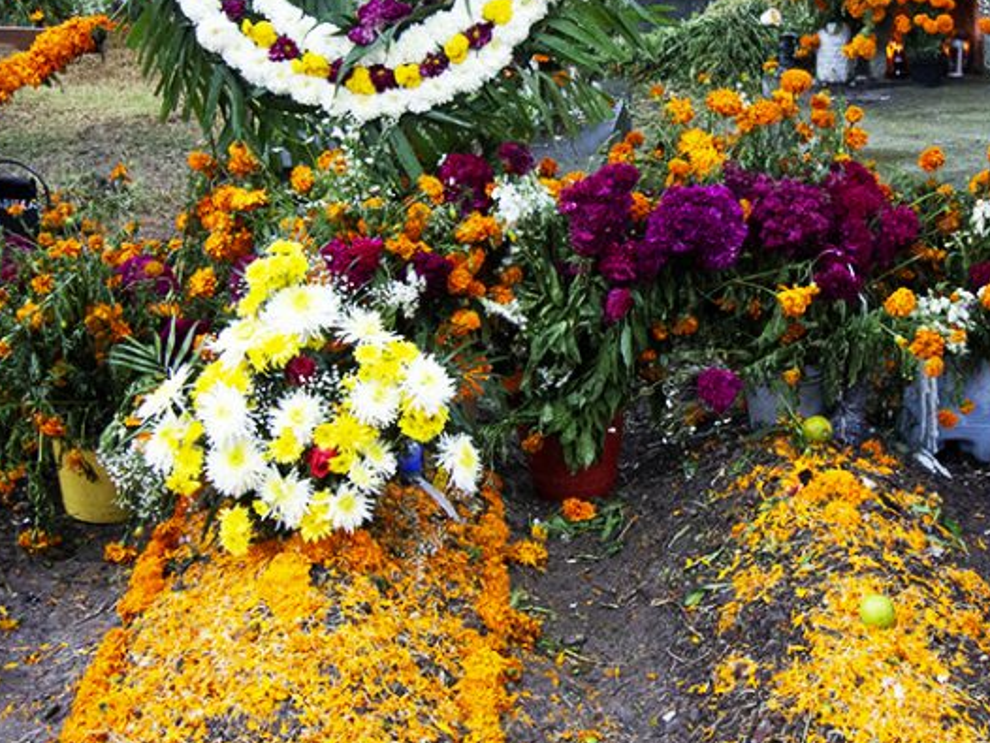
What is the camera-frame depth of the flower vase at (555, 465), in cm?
444.1
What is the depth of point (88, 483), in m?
4.340
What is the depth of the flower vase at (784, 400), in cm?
436.3
